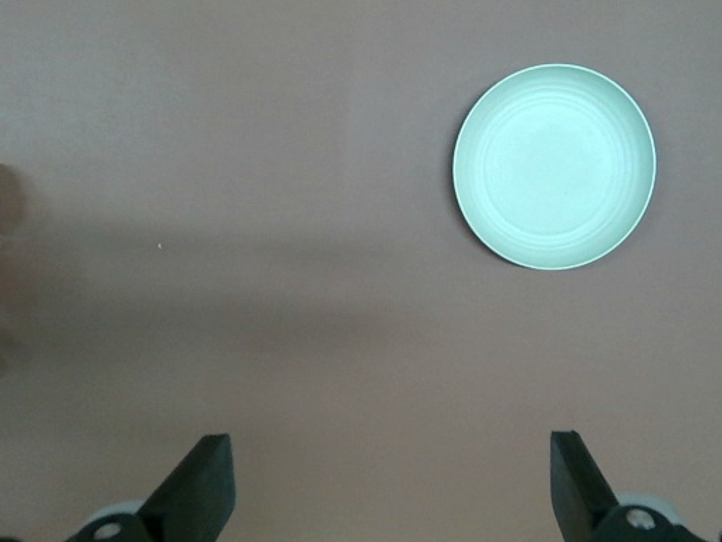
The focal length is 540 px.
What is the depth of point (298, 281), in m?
0.624
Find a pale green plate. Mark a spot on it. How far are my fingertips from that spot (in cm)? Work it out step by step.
Where the fingertips would meet: pixel (392, 442), depth ≈ 16.4 cm
Pale green plate: pixel (553, 159), depth ≈ 60.3 cm
Ahead = object depth - fingertip depth = 60.3 - 16.4 = 43.9 cm
Right of the fingertips ≈ 15.1 cm
Down from the fingertips ≈ -15.5 cm
Distance = √(ahead² + right² + down²) = √(43.9² + 15.1² + (-15.5)²) = 48.9 cm
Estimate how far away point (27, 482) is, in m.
0.653
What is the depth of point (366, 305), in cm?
62.8
